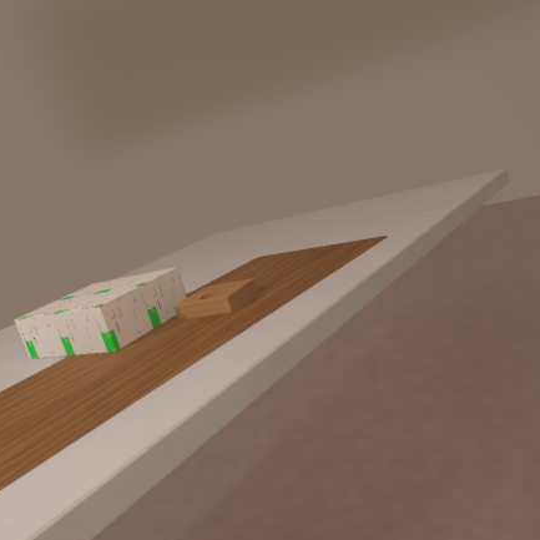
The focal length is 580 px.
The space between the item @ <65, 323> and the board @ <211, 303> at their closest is 19 millimeters.
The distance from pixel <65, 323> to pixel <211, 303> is 183 millimeters.
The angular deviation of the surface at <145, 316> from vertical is 0°.
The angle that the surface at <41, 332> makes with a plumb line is 0°.
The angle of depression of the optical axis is 11°.
